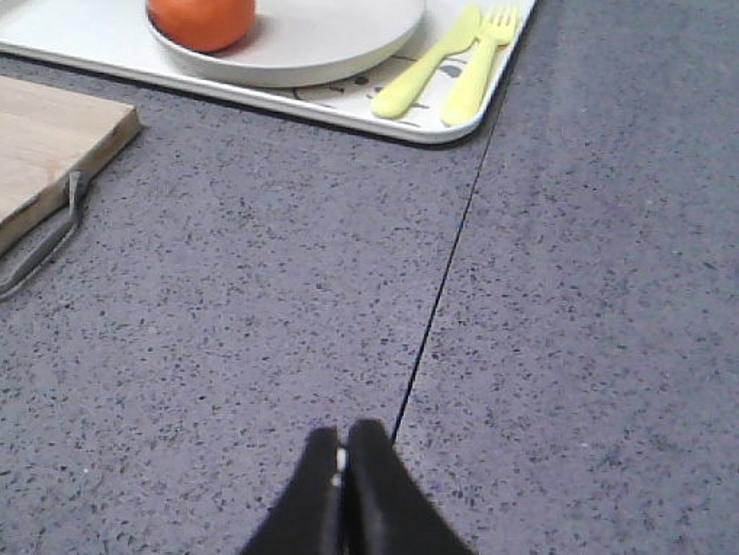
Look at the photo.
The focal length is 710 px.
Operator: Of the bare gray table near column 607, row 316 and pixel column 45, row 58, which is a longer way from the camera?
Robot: pixel column 45, row 58
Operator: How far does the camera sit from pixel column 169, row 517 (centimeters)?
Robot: 26.2
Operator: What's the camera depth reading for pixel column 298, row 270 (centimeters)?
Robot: 35.6
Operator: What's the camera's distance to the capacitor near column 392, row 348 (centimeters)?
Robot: not in frame
